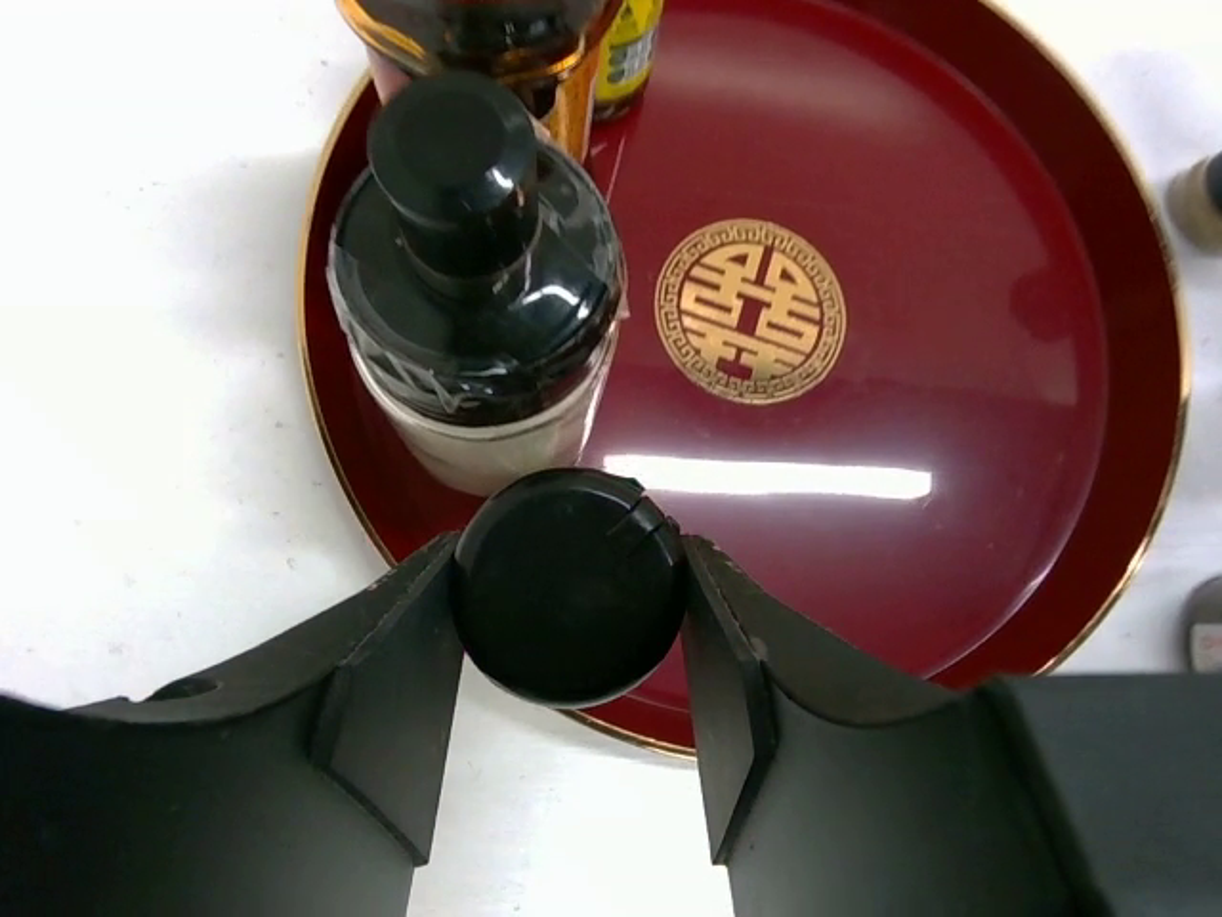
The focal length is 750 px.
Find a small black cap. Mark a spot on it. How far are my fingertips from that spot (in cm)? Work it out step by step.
Where the fingertips would meet: at (573, 552), depth ≈ 14.9 cm
Small black cap: at (569, 562), depth ≈ 12.7 cm
Forward = object depth - fingertip depth = 12.7 - 14.9 = -2.2 cm
Right of the fingertips ≈ 0.0 cm
Down from the fingertips ≈ -0.1 cm
Distance = sqrt(forward^2 + right^2 + down^2) = sqrt((-2.2)^2 + 0.0^2 + (-0.1)^2) = 2.2 cm
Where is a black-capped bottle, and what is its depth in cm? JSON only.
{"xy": [478, 276], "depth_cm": 12.8}
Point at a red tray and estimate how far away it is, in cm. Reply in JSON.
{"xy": [898, 377], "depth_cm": 26.7}
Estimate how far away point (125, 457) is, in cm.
23.7
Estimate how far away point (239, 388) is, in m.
0.24
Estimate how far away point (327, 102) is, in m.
0.27
